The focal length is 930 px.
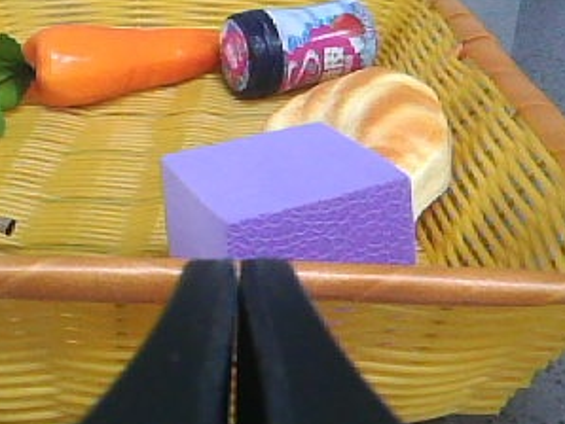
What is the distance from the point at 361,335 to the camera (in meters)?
0.233

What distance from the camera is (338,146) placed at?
294 mm

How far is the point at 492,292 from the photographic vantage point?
0.217 m

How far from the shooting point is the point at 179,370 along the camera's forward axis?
87mm

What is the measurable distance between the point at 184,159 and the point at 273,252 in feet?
0.177

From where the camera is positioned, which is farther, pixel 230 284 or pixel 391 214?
pixel 391 214

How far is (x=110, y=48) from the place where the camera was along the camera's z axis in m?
0.474

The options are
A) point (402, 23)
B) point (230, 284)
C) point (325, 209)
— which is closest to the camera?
point (230, 284)

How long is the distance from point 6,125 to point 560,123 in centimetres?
26.3

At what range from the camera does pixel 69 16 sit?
545mm

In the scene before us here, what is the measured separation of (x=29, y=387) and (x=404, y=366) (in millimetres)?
96

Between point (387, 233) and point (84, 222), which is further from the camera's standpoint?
point (84, 222)

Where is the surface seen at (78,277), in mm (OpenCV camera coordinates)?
(-45, 14, 208)

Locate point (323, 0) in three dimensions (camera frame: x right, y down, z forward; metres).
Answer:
(0.025, -0.127, 0.555)

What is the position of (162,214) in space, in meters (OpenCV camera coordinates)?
(-0.049, 0.001, 0.381)

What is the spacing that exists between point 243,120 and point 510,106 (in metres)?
0.160

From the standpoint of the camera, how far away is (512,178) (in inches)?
12.78

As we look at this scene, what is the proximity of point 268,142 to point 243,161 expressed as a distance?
1.7 centimetres

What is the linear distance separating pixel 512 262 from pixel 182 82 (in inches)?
10.46

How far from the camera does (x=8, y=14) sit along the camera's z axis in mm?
532

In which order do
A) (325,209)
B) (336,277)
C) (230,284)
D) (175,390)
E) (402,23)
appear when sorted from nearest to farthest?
1. (175,390)
2. (230,284)
3. (336,277)
4. (325,209)
5. (402,23)

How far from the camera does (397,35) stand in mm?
527

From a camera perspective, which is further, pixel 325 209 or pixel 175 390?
pixel 325 209
